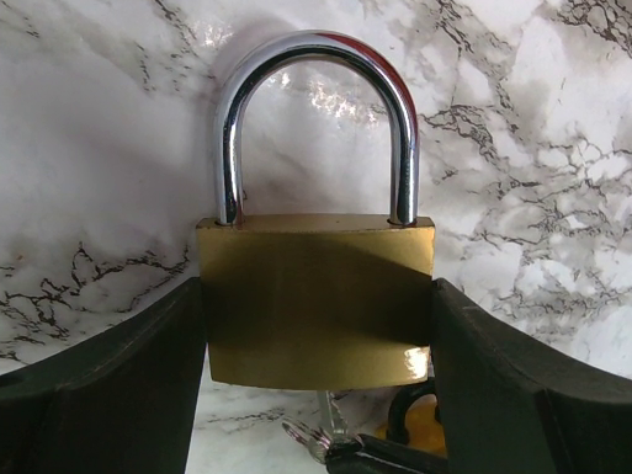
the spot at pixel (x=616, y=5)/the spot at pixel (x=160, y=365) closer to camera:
spot at pixel (x=160, y=365)
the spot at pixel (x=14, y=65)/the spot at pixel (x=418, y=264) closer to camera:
spot at pixel (x=14, y=65)
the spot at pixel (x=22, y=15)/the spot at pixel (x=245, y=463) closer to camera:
spot at pixel (x=22, y=15)
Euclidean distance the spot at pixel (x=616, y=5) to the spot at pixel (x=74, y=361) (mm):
233
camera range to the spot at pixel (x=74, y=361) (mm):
87
